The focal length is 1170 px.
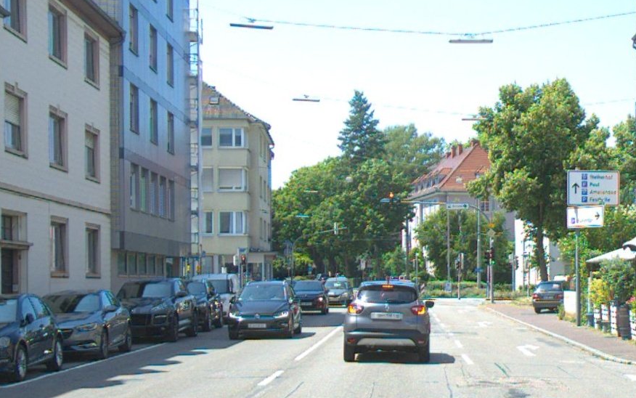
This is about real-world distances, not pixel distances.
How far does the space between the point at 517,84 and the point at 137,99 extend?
28.6m

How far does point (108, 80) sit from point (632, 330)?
20.5 meters

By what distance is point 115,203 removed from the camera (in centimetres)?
4270

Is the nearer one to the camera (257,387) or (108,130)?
(257,387)

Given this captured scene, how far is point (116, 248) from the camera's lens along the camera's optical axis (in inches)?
1676

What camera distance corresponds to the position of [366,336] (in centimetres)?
2277

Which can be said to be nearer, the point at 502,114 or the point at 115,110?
the point at 115,110

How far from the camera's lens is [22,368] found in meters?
20.3

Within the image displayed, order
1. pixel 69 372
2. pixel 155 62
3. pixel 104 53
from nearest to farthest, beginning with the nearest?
1. pixel 69 372
2. pixel 104 53
3. pixel 155 62

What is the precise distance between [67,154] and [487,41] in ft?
43.4

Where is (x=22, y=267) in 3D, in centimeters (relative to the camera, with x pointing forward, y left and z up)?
(3289, 794, -180)

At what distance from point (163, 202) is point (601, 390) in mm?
34994

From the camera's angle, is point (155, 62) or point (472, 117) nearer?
point (155, 62)

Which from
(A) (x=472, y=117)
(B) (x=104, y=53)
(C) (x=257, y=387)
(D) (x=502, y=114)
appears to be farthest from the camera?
(D) (x=502, y=114)

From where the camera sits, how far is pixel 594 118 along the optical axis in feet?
219

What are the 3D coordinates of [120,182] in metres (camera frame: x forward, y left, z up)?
(42.68, 6.90, 0.52)

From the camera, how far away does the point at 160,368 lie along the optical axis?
22.5 meters

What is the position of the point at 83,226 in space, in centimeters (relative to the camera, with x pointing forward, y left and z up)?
(3872, 741, -88)

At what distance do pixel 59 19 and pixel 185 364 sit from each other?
16984mm

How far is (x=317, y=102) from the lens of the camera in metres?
56.4

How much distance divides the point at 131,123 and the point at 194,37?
12850 mm

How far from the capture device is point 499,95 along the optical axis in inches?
2630

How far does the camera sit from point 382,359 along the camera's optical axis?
76.3ft
